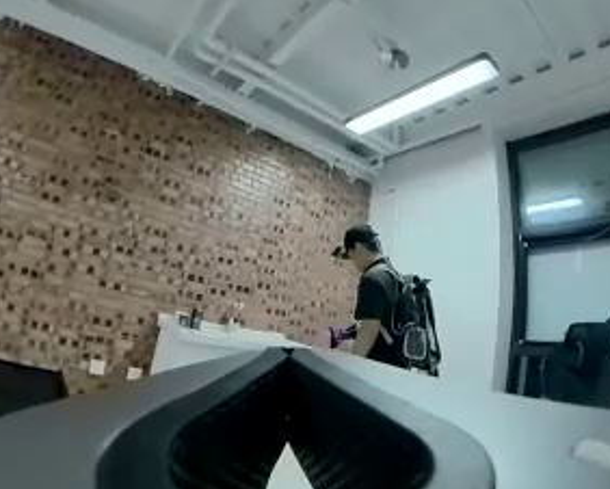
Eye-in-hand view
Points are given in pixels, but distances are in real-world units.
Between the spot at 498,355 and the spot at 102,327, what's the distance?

around 8.7 ft

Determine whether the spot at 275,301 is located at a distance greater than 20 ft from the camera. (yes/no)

no

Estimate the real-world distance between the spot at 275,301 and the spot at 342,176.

around 4.7 ft

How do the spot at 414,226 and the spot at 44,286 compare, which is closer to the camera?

the spot at 44,286

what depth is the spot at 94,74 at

around 6.0 ft

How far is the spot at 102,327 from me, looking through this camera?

around 6.1 ft

